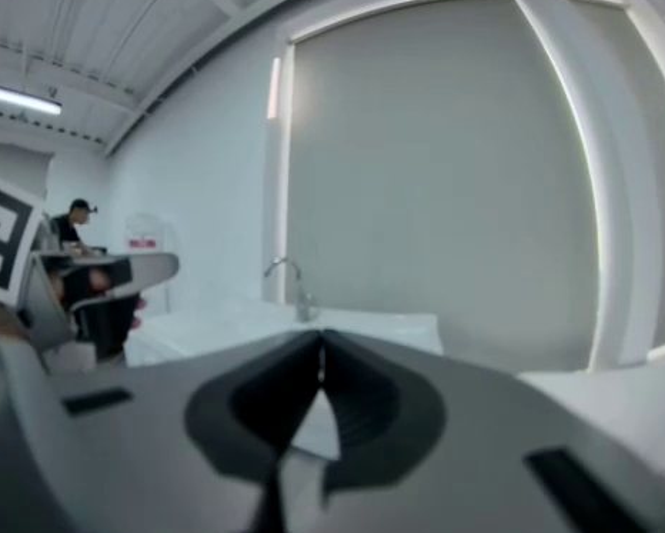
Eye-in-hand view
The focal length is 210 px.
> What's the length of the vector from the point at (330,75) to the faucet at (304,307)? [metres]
Straight-line distance, the point at (330,75) to the faucet at (304,307): 1.259 m.
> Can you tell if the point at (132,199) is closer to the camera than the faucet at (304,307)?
No.
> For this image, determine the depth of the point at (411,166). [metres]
The distance between the lens and the point at (411,166) is 0.857 m.
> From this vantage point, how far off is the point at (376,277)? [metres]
Measured from the camera, the point at (376,277) is 0.973 m away.
